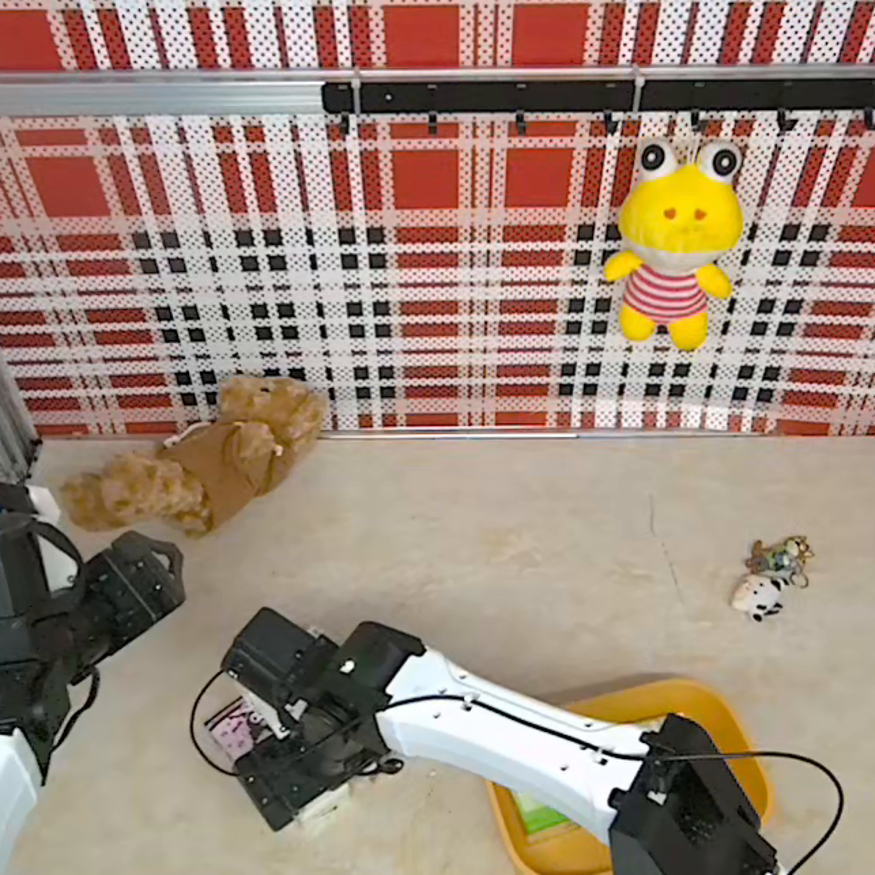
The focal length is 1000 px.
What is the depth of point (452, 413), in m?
1.282
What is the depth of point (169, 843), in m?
0.930
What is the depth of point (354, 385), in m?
1.250
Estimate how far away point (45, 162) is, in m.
0.984
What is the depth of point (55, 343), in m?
1.174
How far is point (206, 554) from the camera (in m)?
1.129
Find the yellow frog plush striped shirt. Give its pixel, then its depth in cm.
(679, 214), 92.6 cm
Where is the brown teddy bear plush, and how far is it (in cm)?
(195, 478), 107.4 cm
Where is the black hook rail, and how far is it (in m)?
(429, 97), 0.896 m
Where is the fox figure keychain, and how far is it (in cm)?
(794, 557), 110.2 cm
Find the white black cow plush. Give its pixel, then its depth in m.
(761, 598), 1.063 m
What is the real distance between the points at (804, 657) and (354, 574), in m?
0.489
